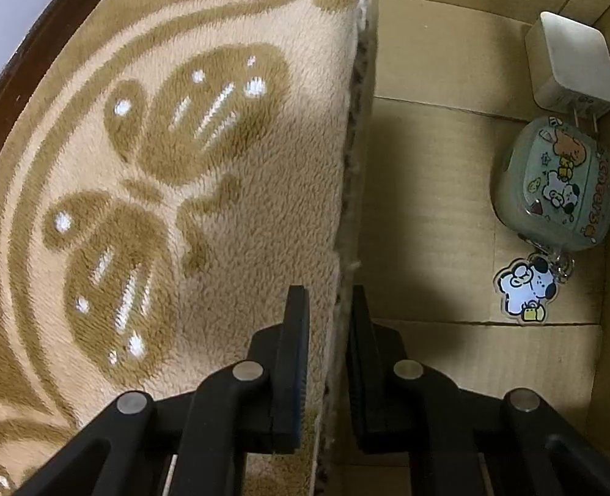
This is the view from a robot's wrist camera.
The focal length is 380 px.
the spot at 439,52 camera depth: 16.3 centimeters.
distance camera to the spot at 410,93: 16.3 centimeters.
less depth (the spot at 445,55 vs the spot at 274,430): The spot at 274,430.
